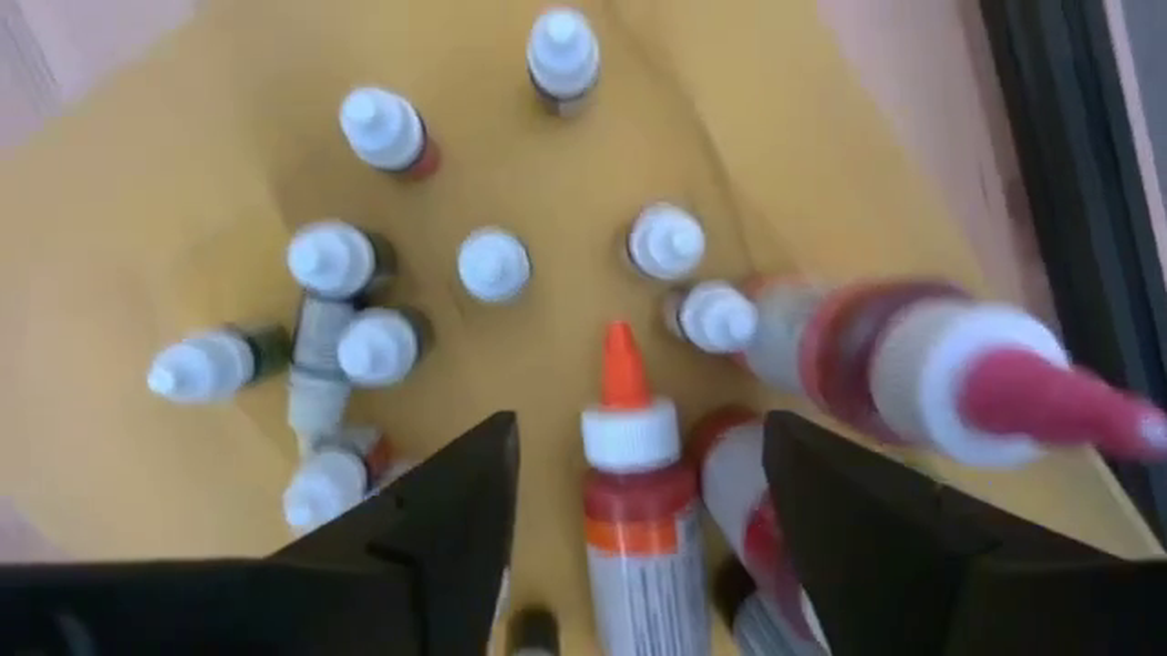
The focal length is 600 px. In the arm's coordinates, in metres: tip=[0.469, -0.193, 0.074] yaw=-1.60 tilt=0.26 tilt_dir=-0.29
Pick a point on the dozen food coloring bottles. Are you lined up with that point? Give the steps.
Dozen food coloring bottles: pixel (493, 261)
Where the gripper would land: (609, 376)
Error right in the image ≈ -0.030 m
Error up in the image ≈ 0.032 m
Image right, in the arm's axes = (cos(yaw), sin(yaw)) = (cos(-1.60), sin(-1.60)) = (-0.029, -1.000)
Image up, in the arm's axes = (-sin(yaw), cos(yaw)) = (1.000, -0.029)
Move = error right × image right + error up × image up = -0.030 × (-0.029, -1.000) + 0.032 × (1.000, -0.029) = (0.033, 0.029) m
Target = tip + move = (0.469, -0.193) + (0.033, 0.029) = (0.502, -0.164) m
Distance to move = √(0.033² + 0.029²) = 0.044 m
Lined up (within 0.02 m)? 0.044 ≥ 0.02, so no
